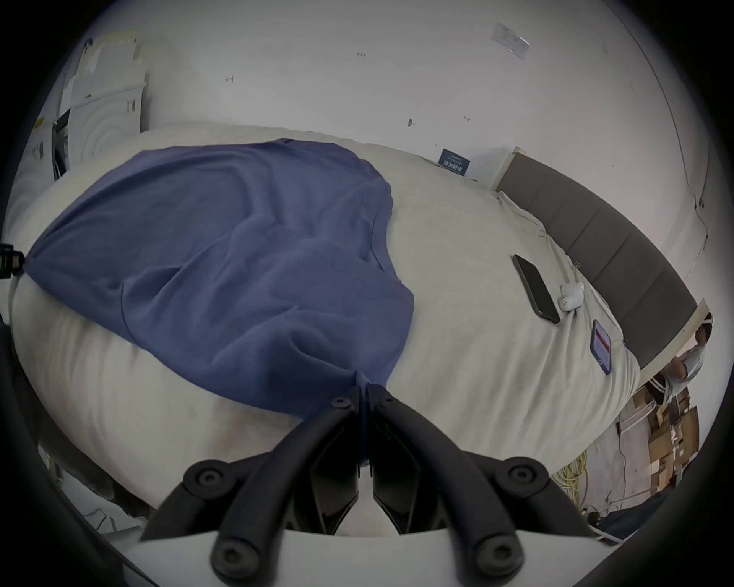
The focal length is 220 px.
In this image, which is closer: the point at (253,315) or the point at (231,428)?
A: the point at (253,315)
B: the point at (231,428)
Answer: B: the point at (231,428)
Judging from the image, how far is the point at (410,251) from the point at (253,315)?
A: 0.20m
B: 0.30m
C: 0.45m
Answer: A: 0.20m
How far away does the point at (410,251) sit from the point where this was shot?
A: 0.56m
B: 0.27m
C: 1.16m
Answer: B: 0.27m
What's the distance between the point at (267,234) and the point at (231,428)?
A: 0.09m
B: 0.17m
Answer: B: 0.17m
